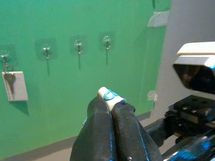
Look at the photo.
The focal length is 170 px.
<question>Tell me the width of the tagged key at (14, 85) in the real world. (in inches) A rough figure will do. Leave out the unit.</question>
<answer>2</answer>
